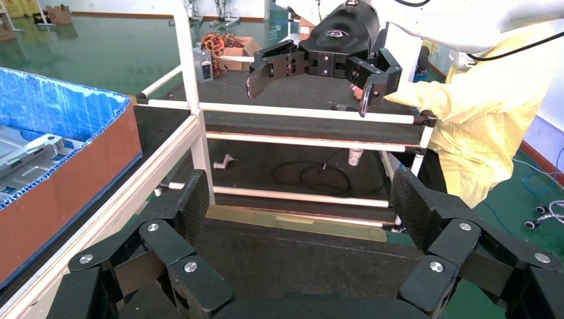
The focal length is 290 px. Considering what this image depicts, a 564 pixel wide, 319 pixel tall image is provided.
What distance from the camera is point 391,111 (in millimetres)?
1179

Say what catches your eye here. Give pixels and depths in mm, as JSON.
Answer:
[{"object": "box", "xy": [73, 167], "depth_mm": 295}]

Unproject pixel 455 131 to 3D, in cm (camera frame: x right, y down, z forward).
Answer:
(69.7, -12.9, 116.2)

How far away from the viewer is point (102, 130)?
324 mm

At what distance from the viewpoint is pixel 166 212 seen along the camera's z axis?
115 mm

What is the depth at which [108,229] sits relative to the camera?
375mm

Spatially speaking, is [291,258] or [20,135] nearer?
[20,135]

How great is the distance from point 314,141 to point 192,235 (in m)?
0.993

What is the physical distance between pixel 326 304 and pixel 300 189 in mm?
1353

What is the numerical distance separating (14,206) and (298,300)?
0.285 meters

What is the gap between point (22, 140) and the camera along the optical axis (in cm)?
41.5

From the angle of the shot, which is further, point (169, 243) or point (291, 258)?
point (291, 258)

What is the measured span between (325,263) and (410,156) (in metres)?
0.912

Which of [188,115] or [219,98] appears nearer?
[188,115]

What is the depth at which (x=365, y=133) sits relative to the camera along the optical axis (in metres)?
1.079

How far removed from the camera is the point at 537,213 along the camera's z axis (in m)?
1.711

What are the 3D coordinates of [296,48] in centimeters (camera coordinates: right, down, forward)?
(1.6, -12.7, 31.9)

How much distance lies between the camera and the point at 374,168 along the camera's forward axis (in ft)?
5.196
